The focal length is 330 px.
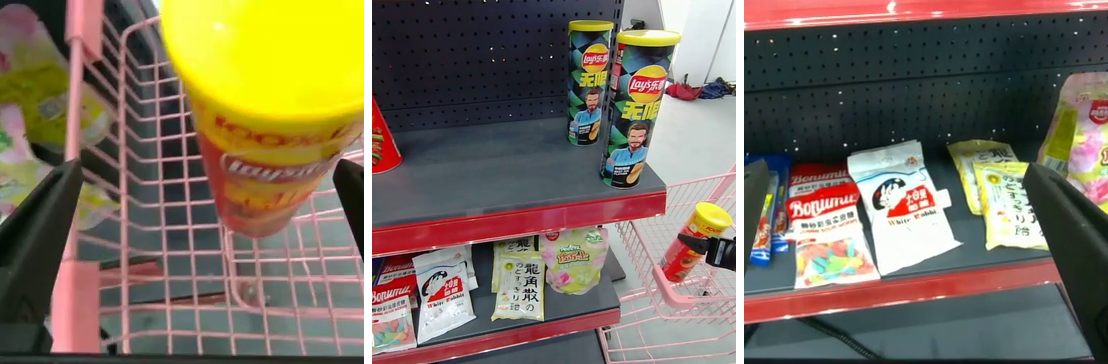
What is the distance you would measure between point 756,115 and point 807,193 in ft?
0.572

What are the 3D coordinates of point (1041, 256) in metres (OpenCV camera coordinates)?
(0.179, 0.119, 0.561)

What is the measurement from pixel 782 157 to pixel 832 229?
0.731 feet

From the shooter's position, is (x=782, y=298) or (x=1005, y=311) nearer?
(x=782, y=298)

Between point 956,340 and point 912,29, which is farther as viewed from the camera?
point 956,340

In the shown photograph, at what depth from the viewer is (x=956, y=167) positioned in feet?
2.228

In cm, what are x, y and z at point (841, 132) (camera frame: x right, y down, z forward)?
(-16.8, -9.9, 64.5)

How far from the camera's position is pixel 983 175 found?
643mm

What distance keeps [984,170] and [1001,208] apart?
9.3 centimetres

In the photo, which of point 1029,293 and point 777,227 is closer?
point 777,227

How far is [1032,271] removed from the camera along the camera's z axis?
56.4 cm

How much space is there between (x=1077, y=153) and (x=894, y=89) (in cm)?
32.3

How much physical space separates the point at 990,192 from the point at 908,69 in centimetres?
26.3

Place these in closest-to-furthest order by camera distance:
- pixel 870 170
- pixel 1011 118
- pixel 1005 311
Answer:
1. pixel 870 170
2. pixel 1011 118
3. pixel 1005 311

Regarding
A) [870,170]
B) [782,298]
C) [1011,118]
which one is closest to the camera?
[782,298]

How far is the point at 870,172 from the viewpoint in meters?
0.589

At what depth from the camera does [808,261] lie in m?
0.487

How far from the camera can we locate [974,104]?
684 mm

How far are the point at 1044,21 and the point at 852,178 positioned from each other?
0.427 m

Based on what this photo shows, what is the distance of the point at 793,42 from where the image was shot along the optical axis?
51.3 centimetres

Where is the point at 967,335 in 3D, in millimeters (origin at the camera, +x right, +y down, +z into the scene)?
(103, 388, 860)

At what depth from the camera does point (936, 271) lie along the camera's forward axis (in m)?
0.522

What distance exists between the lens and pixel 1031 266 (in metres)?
0.558
